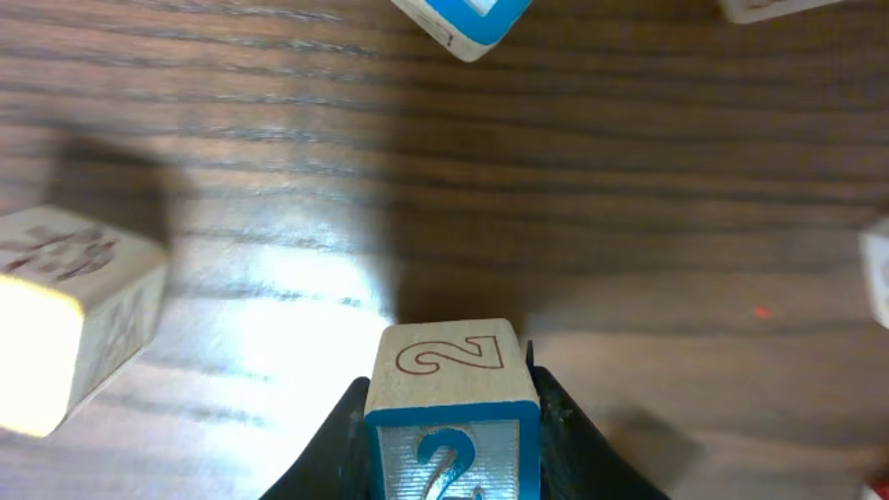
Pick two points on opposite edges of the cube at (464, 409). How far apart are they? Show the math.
Real size: about 2.9 cm
Endpoints: (366, 409), (539, 409)
Size in the image = 539 - 366 = 173 px
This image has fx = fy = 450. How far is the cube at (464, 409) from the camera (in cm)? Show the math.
Distance from the camera = focal length * real size / size in the image = 450 * 2.9 / 173 = 7.5 cm
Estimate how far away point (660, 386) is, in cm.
12.3
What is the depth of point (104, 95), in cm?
9.4
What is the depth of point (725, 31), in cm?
9.5
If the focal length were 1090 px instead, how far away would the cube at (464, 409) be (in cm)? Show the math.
Distance from the camera = focal length * real size / size in the image = 1090 * 2.9 / 173 = 18.3 cm
